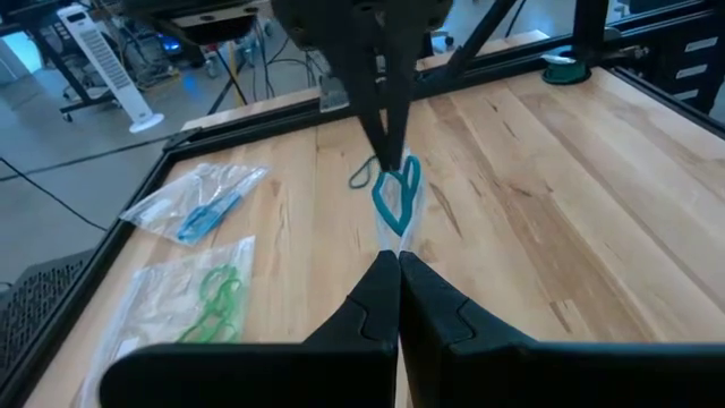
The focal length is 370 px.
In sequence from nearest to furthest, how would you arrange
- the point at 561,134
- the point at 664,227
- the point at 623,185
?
the point at 664,227 → the point at 623,185 → the point at 561,134

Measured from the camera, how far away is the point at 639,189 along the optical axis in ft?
1.165

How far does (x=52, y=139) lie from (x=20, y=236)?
5.770 ft

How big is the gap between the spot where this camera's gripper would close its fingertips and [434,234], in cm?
27.5

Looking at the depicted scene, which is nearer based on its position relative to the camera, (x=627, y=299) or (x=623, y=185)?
(x=627, y=299)

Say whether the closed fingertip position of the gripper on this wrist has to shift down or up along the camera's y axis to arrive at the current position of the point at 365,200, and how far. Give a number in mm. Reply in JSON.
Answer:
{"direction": "up", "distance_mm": 28}

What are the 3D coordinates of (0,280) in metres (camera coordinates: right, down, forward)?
(-1.862, 0.372, 1.855)

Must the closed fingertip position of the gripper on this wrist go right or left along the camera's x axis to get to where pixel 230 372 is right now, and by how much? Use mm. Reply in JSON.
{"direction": "left", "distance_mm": 23}

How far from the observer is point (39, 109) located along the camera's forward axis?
4306mm

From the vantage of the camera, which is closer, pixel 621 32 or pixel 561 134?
pixel 561 134

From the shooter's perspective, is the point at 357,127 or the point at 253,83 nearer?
the point at 357,127

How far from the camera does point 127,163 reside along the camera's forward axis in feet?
8.576

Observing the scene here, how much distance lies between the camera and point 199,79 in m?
3.806

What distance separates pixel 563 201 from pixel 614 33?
1.252 ft

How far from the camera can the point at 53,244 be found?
200.6 cm

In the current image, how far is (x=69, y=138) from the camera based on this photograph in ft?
10.954

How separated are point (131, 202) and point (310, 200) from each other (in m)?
0.292

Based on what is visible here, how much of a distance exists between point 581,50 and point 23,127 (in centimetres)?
534.2

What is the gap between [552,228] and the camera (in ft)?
1.138

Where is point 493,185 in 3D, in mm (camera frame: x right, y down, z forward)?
(143, -25, 411)

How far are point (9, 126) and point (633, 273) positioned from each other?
5801 millimetres

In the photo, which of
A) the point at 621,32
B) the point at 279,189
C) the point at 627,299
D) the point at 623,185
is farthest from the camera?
the point at 621,32

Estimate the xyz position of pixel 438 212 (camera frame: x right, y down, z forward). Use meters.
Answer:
(0.080, 0.005, 0.400)

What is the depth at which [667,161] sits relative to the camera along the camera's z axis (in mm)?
374

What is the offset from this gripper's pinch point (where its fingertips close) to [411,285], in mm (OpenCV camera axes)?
(0, -2, -28)

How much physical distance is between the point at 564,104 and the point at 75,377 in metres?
0.645

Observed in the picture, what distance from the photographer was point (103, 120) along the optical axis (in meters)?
3.514
